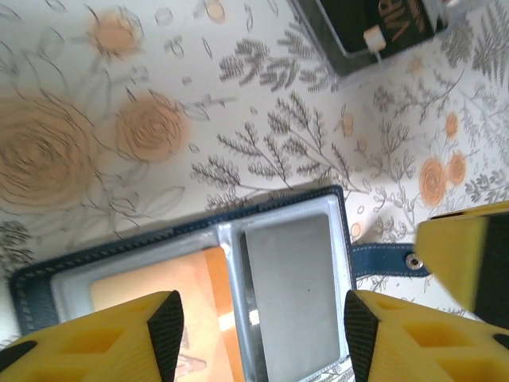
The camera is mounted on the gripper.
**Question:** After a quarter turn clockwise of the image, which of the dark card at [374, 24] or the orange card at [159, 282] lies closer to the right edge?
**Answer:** the dark card

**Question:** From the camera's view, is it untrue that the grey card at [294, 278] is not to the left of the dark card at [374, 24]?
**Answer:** yes

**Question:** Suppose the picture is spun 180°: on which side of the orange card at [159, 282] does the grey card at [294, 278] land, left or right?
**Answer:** left

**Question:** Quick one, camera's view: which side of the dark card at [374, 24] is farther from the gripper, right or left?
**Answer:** right

